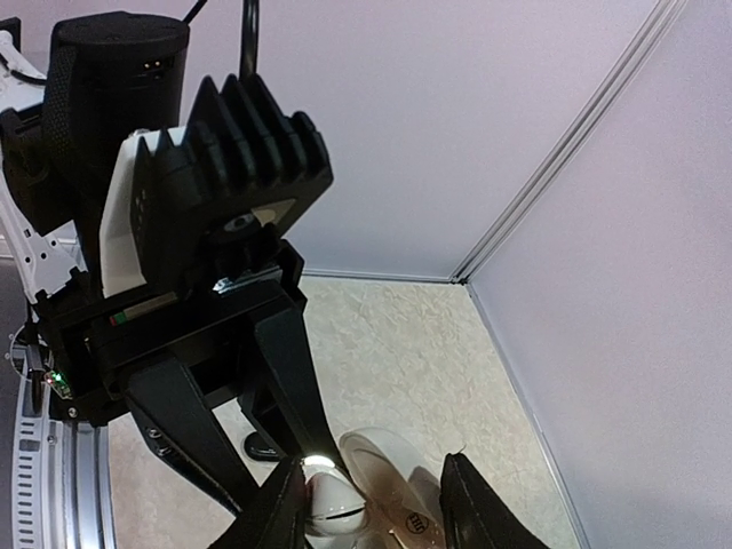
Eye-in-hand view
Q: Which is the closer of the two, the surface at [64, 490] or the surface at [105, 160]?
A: surface at [105, 160]
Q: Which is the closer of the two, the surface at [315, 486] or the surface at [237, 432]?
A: surface at [315, 486]
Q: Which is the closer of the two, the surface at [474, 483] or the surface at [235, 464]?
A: surface at [474, 483]
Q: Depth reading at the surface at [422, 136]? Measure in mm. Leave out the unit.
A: 597
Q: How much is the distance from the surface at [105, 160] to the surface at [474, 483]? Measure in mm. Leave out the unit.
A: 167
